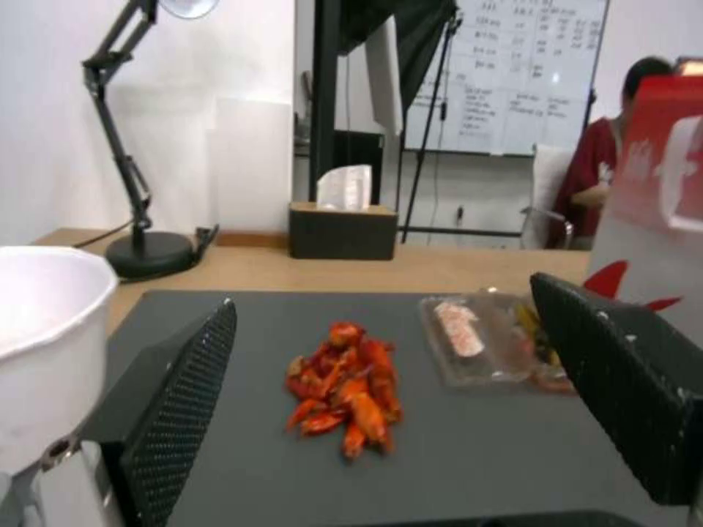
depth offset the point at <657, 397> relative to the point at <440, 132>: -8 feet
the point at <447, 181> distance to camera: 10 feet
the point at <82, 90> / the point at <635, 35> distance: 12 feet
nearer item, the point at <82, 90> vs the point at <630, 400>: the point at <630, 400>
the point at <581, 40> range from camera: 8 feet
